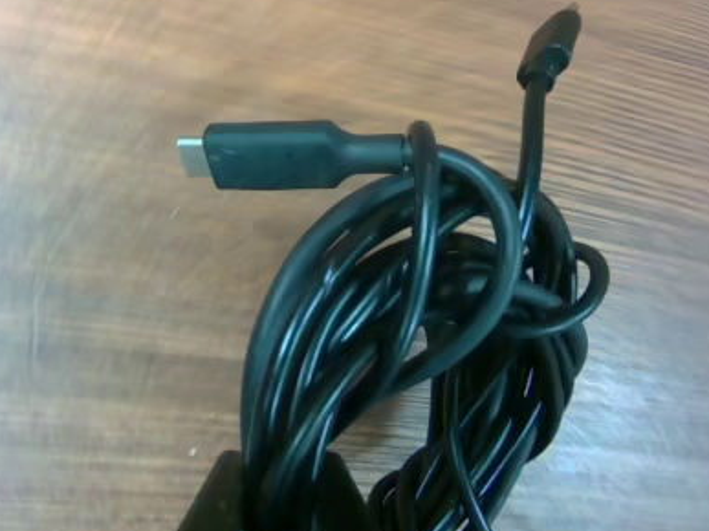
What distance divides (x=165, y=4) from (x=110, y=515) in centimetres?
13.6

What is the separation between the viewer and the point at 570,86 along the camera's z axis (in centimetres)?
20.3

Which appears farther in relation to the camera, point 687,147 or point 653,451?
point 687,147

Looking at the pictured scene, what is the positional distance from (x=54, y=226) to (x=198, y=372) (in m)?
0.053

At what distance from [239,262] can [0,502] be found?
8.3 centimetres

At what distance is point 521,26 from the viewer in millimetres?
199

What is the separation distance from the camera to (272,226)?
162 millimetres

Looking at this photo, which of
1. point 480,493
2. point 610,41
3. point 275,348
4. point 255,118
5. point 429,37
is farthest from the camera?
point 610,41

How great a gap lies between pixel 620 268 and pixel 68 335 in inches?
6.59

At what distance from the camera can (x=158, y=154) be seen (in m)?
0.154

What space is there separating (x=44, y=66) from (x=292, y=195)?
0.240 ft

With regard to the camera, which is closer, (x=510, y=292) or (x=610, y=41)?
(x=510, y=292)

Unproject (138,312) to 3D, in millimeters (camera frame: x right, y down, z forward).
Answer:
(-56, 12, 147)

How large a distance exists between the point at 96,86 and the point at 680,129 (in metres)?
0.190

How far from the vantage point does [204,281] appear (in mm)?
154

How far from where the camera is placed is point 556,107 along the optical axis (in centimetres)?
20.0

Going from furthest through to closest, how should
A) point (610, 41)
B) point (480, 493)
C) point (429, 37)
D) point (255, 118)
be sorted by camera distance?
point (610, 41), point (429, 37), point (255, 118), point (480, 493)

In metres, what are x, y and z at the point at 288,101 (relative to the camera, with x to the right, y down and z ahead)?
(-0.019, -0.046, 0.168)

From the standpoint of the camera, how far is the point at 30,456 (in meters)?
0.134

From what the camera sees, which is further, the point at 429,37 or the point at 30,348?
the point at 429,37

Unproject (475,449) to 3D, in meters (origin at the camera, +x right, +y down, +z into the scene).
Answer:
(0.025, 0.039, 0.127)

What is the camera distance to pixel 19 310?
137 millimetres

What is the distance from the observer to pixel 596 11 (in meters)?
0.210
